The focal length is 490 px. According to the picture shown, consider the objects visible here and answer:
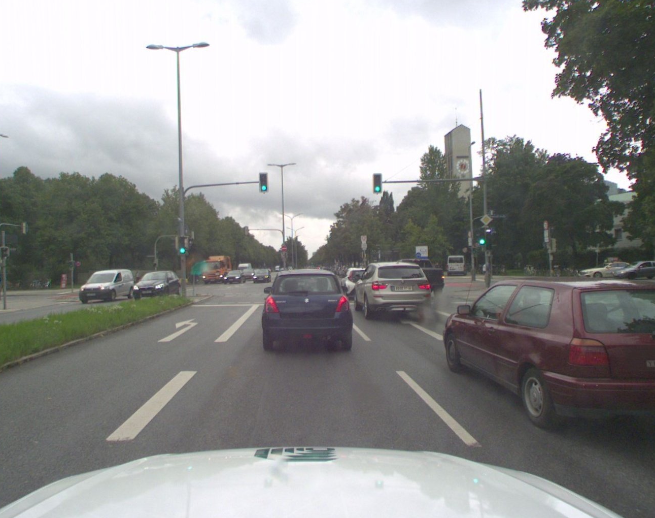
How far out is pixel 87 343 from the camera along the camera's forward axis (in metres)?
9.94

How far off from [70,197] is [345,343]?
194 ft

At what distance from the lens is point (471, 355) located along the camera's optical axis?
656 centimetres

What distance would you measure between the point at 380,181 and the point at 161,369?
18733mm

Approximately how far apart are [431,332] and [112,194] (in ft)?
197

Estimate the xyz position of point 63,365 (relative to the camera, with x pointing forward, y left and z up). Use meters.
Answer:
(7.45, 4.21, -1.66)

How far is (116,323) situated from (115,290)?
16351 millimetres

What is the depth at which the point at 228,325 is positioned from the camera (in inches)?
518

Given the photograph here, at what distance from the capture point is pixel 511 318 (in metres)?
5.54

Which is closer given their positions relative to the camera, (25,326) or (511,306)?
(511,306)

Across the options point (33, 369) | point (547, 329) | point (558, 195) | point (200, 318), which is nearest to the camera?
point (547, 329)

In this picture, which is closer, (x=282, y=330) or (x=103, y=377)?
(x=103, y=377)

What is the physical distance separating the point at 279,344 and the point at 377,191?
55.5ft

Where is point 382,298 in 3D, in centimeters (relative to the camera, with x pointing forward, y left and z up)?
(1359, -143, -107)

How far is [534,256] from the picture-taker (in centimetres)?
7456

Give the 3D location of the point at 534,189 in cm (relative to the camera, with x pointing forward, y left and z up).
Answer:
(5581, -2223, 751)

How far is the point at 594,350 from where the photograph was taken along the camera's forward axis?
13.8ft

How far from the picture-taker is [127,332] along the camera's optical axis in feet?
38.4

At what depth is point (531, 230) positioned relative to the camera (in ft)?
189

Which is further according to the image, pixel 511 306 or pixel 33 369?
pixel 33 369

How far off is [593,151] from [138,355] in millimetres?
14033

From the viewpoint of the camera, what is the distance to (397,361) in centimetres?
797

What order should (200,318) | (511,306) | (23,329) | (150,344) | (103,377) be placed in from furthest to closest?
1. (200,318)
2. (150,344)
3. (23,329)
4. (103,377)
5. (511,306)
